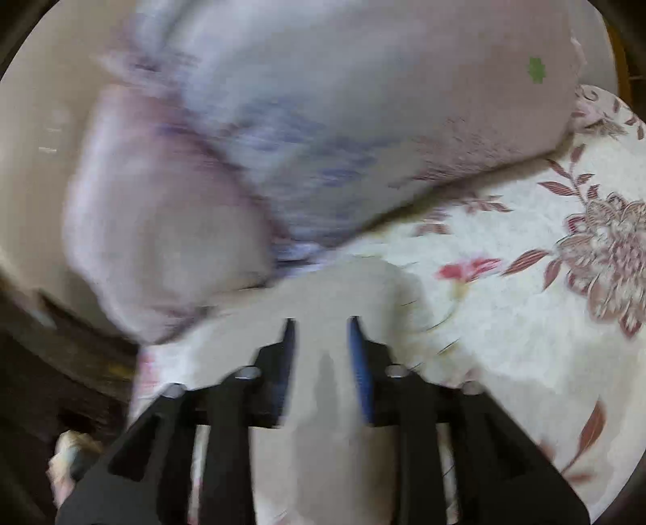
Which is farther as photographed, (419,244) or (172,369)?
(172,369)

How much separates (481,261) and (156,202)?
304 mm

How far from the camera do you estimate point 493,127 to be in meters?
0.14

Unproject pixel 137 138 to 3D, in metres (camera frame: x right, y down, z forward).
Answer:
(-0.181, -0.126, 0.171)

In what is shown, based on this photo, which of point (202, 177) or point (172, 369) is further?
point (172, 369)

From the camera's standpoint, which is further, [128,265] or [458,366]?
[128,265]

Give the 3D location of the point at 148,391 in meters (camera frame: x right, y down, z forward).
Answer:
(-0.359, 0.264, 0.378)

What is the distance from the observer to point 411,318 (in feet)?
0.56

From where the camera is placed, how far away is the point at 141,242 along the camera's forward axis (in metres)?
0.24

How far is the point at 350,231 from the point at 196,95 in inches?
7.78

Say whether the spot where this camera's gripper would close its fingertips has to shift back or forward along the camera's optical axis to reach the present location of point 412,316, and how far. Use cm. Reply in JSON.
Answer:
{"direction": "forward", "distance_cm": 4.3}

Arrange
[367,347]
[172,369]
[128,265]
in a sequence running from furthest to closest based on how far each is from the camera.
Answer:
[172,369]
[128,265]
[367,347]

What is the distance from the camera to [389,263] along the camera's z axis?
20.1 centimetres

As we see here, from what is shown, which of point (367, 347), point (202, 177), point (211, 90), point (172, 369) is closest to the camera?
point (367, 347)

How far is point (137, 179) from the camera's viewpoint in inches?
7.62

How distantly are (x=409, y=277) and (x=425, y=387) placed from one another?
5.06 inches

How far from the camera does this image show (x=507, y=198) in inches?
6.36

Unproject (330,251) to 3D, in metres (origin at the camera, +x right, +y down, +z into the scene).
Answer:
(0.011, -0.015, 0.256)

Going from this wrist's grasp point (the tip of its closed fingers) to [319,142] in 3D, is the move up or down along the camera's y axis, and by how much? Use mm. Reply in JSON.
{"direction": "up", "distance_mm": 130}

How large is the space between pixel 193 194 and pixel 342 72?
179mm

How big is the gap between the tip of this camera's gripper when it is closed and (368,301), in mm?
53

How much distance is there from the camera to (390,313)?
6.32 inches

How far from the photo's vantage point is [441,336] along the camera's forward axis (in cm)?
15.1

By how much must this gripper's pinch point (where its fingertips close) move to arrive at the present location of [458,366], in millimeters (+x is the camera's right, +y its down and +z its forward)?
(90, 29, 5)

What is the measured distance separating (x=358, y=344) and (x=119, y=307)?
0.43 metres

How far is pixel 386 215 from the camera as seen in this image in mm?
236

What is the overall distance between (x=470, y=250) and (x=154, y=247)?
0.32 m
